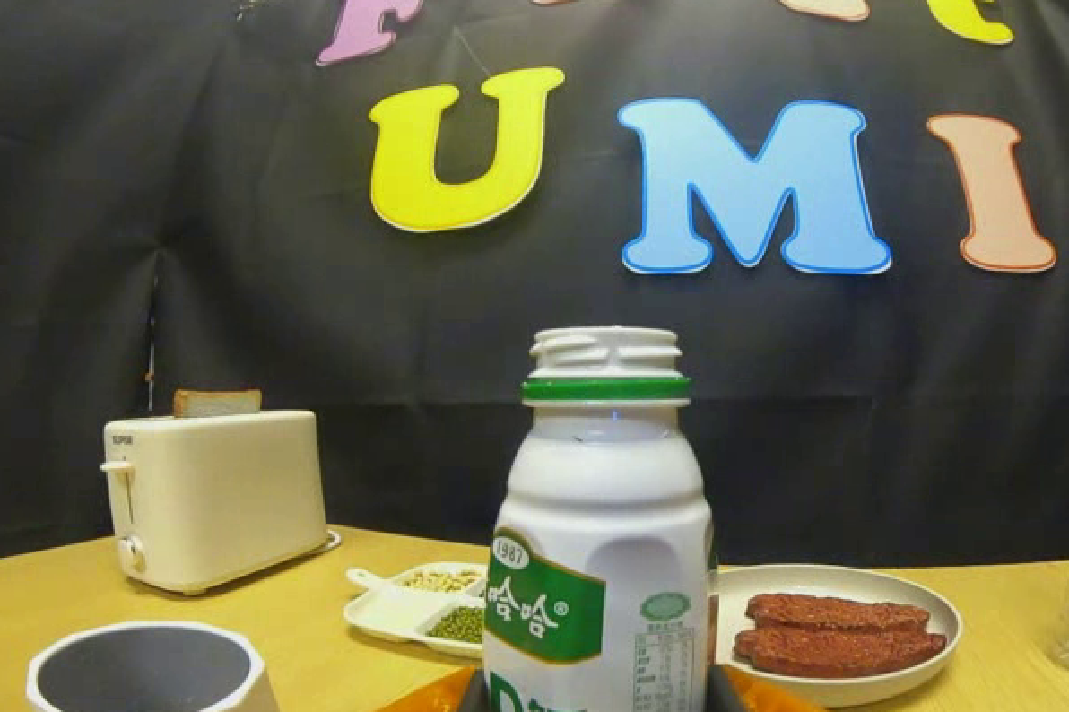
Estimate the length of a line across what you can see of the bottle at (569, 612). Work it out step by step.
True size ≈ 4.7 cm
Opposite edges: (484, 609), (708, 618)
Size in pixels = √((708 − 484)² + (618 − 609)²) = 224 px
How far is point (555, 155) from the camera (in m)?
0.77
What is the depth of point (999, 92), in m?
0.62
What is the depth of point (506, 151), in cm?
78.1
